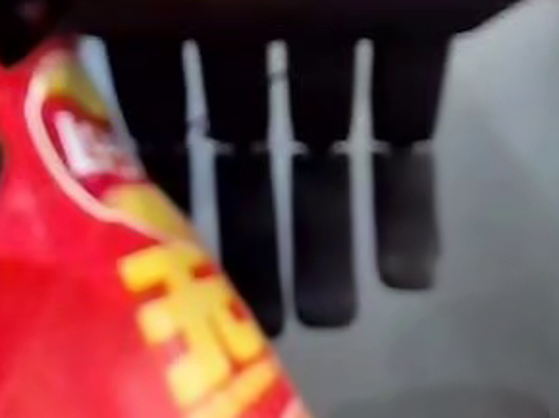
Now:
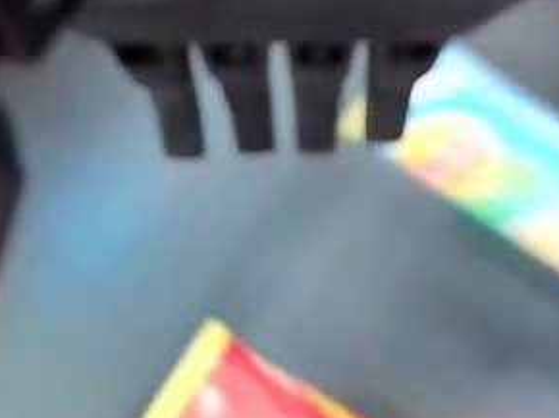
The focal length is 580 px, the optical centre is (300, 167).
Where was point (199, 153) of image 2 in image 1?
moved
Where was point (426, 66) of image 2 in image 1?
on the gripper
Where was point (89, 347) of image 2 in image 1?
out of view
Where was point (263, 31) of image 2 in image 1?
on the gripper
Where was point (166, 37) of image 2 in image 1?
on the gripper
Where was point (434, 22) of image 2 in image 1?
on the gripper
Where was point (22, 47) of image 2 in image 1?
on the gripper
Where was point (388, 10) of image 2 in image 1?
on the gripper
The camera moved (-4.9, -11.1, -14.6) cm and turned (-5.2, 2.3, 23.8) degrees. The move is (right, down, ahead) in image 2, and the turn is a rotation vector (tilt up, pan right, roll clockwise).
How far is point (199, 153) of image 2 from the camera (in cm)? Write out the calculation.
Match in image 1: it moved, so can't triangulate
Depth ≈ 14.1 cm
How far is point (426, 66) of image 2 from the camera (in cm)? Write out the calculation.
Match in image 1: it moves with the camera, so can't triangulate
Depth ≈ 10.4 cm
